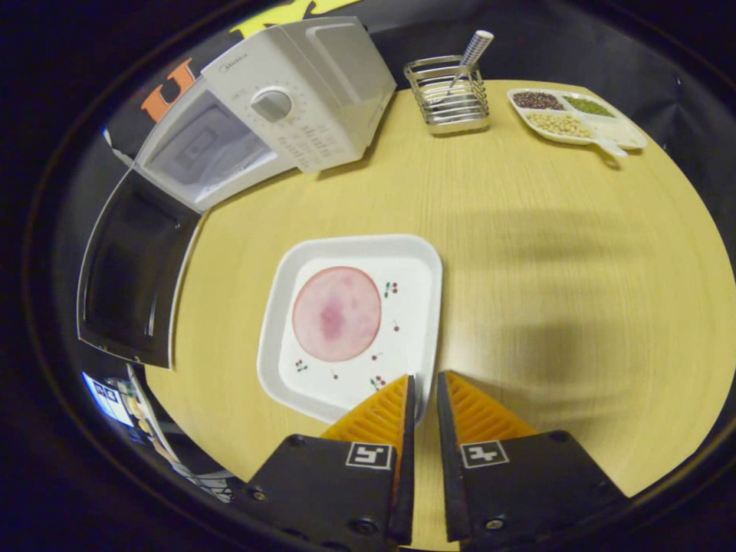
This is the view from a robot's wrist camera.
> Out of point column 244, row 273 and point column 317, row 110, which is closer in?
point column 317, row 110
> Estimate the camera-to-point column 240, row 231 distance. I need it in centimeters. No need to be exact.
around 33 centimeters
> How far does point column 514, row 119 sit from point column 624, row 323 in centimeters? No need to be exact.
around 28 centimeters
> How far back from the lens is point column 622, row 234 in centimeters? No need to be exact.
around 11 centimeters
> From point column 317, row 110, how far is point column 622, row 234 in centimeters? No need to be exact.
around 29 centimeters
